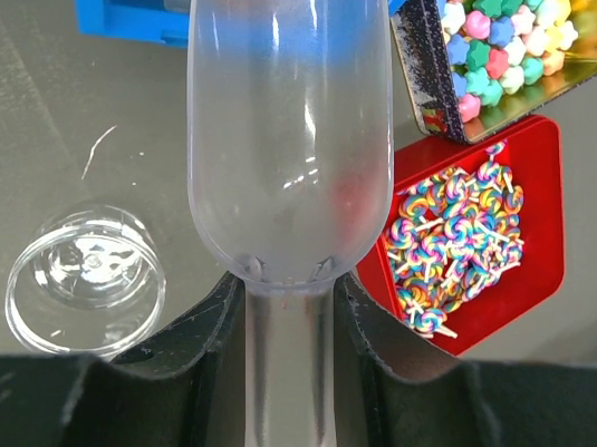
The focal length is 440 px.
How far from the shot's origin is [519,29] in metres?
0.343

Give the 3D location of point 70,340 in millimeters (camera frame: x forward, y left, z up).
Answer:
(311, 161, -83)

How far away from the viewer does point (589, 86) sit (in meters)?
0.424

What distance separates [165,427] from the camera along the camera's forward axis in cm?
5.4

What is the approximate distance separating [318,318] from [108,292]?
9.00 inches

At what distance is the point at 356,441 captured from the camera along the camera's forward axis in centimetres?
7.0

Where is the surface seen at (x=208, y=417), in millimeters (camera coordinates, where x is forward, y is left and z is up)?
(66, 14, -29)

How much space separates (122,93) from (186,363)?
245mm

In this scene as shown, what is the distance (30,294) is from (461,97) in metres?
0.345

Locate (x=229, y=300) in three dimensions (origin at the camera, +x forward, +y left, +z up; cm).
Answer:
(10.5, 1.6, -1.8)

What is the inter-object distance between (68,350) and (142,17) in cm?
23.0

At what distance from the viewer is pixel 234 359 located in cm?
9.0

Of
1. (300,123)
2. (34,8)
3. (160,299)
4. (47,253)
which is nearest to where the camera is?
(300,123)

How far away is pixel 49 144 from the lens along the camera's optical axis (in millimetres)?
263

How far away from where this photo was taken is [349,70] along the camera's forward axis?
0.116m

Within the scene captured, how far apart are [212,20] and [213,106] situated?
0.023m

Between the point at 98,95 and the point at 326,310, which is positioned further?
the point at 98,95

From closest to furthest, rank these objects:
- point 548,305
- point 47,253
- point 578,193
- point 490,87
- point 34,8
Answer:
point 34,8 → point 47,253 → point 490,87 → point 578,193 → point 548,305

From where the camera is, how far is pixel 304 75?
112 millimetres

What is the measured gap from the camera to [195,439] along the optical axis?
0.061 m

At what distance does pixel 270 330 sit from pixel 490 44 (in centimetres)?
32.4

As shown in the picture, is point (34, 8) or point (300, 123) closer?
point (300, 123)

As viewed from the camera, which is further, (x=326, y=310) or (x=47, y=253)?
(x=47, y=253)
